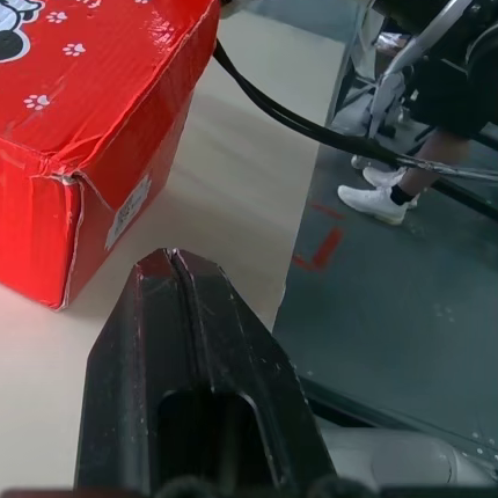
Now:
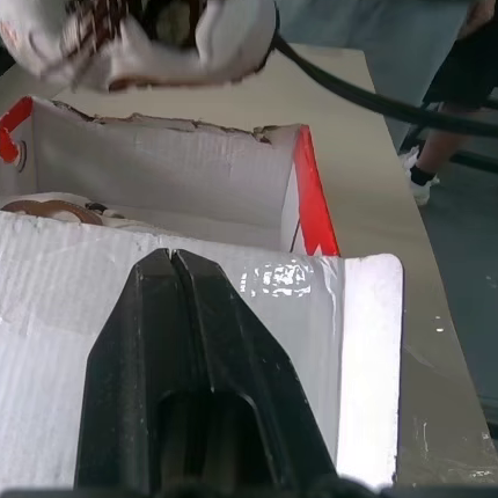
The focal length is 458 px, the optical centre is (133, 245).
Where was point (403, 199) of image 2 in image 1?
[295, 174]
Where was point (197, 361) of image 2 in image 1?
on the gripper
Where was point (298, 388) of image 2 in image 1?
on the gripper
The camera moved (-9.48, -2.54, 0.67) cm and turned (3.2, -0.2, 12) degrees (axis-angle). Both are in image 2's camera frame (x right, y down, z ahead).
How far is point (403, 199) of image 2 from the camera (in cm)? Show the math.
Same point in image 1: (295, 174)
Lens distortion: small
Without the rotation = (295, 174) rotated by (-3.2, 0.2, -12) degrees = (280, 168)
Disparity in x = 280 - 403 = -123 px
Pixels from centre = 280 - 133 = 147 px
Depth = (focal length * move right - pixels from centre * move ahead) / disparity = (458 * (-9.48) - 147 * 0.67) / (-123) = (-4341.84 - 98.49) / (-123) = -4440.33 / (-123) = 36.1 cm
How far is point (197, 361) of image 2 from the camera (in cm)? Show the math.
Same point in image 1: it moves with the camera, so can't triangulate
Estimated depth ~ 6.1 cm
